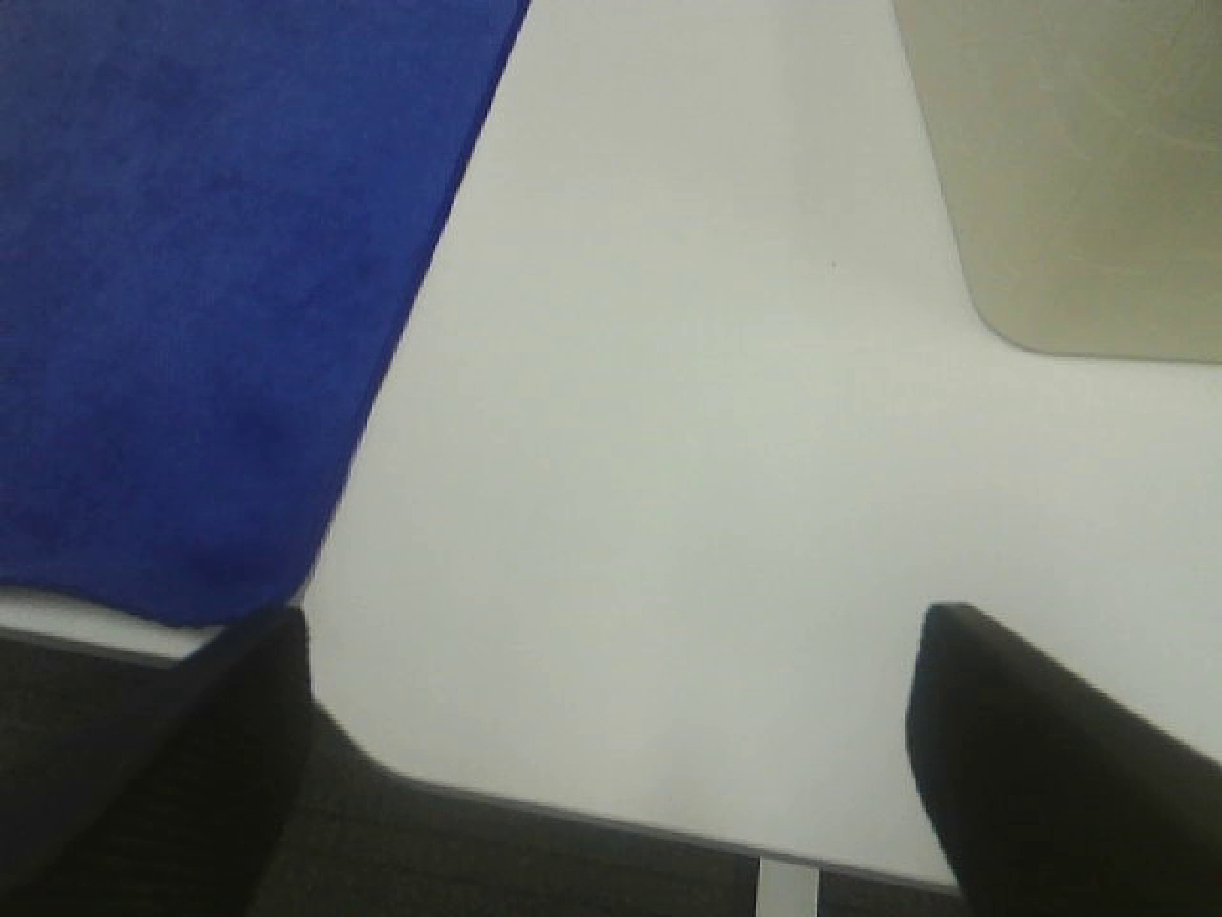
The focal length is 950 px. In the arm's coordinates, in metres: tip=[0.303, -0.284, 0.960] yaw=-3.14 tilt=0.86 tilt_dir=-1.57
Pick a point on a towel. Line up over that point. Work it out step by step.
Towel: pixel (191, 287)
Where the gripper would land: (590, 846)
Gap right in the picture ≈ -0.179 m
Gap up in the picture ≈ 0.228 m
Picture right, in the arm's axes = (cos(yaw), sin(yaw)) = (cos(-3.14), sin(-3.14)) = (-1.000, -0.002)
Picture up, in the arm's axes = (-sin(yaw), cos(yaw)) = (0.002, -1.000)
Move = gap right * picture right + gap up * picture up = -0.179 * (-1.000, -0.002) + 0.228 * (0.002, -1.000) = (0.179, -0.228) m
Target = tip + move = (0.303, -0.284) + (0.179, -0.228) = (0.482, -0.512) m
Distance to move = sqrt(0.179^2 + (-0.228)^2) = 0.290 m
Lined up already (within 0.02 m)? 0.290 >= 0.02, so no
